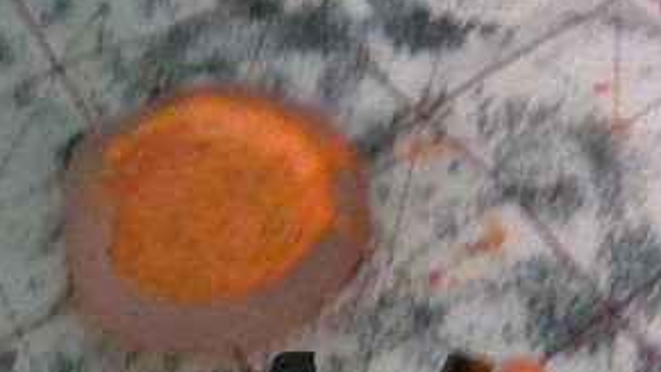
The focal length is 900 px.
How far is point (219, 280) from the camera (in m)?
0.260
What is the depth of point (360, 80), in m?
0.339
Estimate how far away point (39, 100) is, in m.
0.326
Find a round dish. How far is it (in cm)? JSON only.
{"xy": [107, 284], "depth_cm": 25.8}
